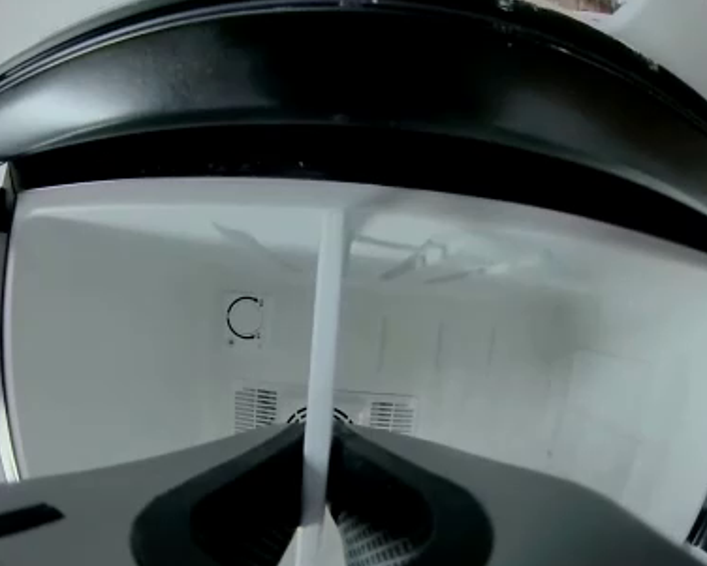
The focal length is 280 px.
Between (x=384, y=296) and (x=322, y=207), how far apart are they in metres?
0.207

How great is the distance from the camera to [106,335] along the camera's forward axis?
136 mm

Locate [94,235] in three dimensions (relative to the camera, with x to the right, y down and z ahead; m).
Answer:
(-0.138, -0.026, 0.115)

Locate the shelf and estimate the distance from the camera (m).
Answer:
(324, 335), 0.087 m

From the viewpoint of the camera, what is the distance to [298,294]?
28.3 centimetres

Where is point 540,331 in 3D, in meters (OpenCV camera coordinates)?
(0.209, 0.053, 0.290)

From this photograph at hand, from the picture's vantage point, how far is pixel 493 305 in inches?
11.58

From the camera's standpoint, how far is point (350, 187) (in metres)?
0.092

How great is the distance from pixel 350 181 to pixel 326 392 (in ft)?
0.224

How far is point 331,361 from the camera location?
0.087 meters

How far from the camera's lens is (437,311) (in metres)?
0.294

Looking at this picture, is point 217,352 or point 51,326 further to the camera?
point 217,352

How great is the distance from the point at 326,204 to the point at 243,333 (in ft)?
0.749

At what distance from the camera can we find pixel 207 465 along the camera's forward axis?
61 mm

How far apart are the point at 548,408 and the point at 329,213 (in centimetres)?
32.3

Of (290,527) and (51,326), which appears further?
(51,326)

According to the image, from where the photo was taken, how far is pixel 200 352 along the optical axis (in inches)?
10.50

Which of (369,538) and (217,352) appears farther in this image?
(217,352)
